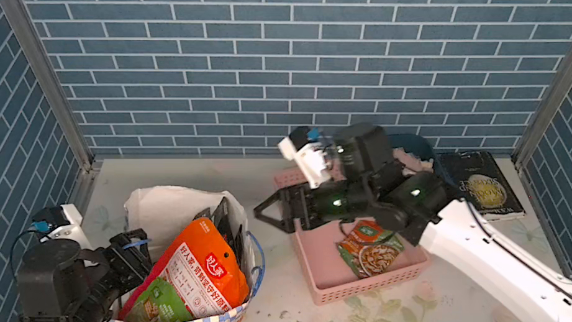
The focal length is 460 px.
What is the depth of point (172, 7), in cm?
95.3
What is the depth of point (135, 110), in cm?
115.7
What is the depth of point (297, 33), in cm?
99.8
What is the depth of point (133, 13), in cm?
95.9
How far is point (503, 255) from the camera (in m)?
0.498
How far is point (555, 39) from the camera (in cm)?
101.4
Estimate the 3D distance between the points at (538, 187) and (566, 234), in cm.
17.4
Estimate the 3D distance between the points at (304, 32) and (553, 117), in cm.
66.3
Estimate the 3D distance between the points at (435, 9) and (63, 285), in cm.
87.3
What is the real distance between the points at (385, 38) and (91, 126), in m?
0.769
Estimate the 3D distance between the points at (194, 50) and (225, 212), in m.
0.427
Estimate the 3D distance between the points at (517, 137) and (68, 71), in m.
1.155
